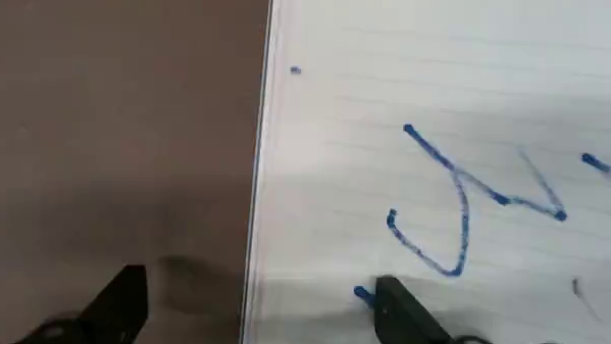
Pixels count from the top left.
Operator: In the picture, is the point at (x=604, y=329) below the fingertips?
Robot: Yes.
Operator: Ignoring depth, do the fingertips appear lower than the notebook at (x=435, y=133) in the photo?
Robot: Yes.
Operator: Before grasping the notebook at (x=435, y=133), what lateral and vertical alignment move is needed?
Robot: Translate 5.9 cm right and 5.7 cm up.
